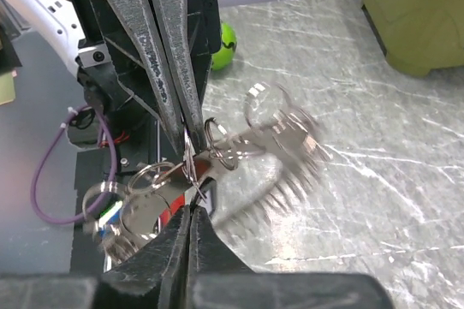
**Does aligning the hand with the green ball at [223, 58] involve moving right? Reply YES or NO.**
YES.

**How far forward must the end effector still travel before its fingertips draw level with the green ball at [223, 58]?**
409 mm in the pointing direction.

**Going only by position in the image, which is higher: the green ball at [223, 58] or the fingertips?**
The green ball at [223, 58] is higher in the image.

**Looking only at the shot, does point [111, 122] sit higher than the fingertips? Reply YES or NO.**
YES.

